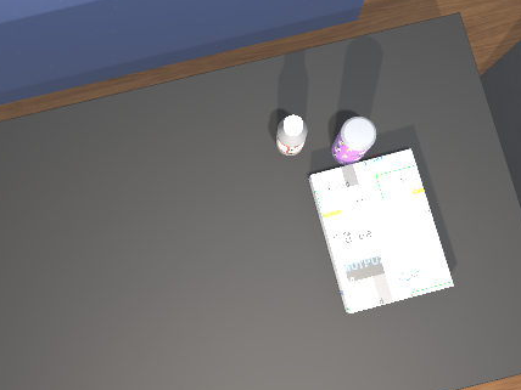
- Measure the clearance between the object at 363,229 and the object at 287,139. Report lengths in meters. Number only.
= 0.048
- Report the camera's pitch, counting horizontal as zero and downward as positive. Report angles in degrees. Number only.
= 83
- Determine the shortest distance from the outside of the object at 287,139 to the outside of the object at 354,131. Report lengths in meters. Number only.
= 0.049
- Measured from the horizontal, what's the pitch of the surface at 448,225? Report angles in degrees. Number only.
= 0
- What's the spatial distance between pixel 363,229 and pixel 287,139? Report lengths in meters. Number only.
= 0.191
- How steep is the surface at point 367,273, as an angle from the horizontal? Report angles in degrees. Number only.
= 0
